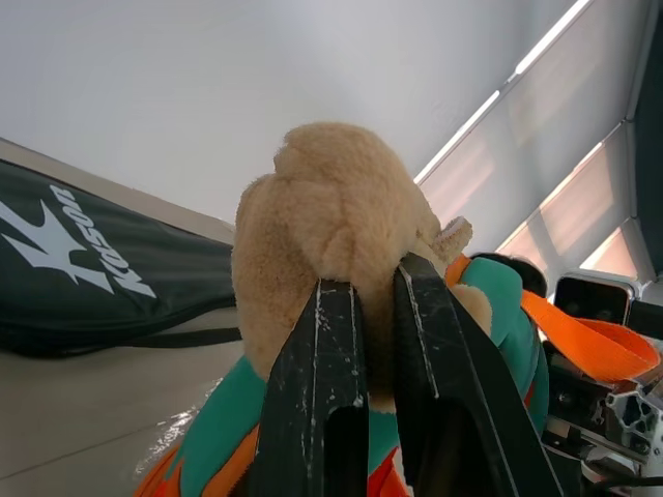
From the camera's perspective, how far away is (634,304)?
8.97 inches

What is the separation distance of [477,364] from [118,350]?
36.4cm

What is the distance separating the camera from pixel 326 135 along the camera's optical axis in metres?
0.099

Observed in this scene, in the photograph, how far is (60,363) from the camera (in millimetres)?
296

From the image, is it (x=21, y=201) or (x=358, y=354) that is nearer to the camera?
(x=358, y=354)

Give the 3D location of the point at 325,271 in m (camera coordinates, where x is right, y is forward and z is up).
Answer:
(-0.001, 0.087, -0.005)

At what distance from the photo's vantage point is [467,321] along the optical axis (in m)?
0.069

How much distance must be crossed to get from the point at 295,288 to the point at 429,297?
3.7 cm

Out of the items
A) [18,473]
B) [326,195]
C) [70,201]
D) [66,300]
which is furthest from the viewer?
[70,201]

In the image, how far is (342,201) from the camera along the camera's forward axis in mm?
91

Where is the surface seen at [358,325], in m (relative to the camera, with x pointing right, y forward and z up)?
(0.005, 0.069, -0.013)

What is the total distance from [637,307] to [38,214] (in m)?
0.475

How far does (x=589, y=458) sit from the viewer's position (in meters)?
0.208

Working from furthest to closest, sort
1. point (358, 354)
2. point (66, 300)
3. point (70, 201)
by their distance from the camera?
1. point (70, 201)
2. point (66, 300)
3. point (358, 354)

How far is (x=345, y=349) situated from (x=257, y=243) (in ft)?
0.158

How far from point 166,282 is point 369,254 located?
390mm

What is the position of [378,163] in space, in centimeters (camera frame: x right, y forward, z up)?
(1.1, 9.6, 2.0)

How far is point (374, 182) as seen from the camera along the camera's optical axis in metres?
0.093

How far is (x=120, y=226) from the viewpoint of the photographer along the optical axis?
47.2 cm

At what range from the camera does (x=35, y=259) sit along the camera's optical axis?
31.9cm

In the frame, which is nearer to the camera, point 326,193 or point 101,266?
point 326,193

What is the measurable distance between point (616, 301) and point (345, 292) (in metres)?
0.219

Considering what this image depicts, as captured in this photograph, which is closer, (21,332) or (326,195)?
(326,195)
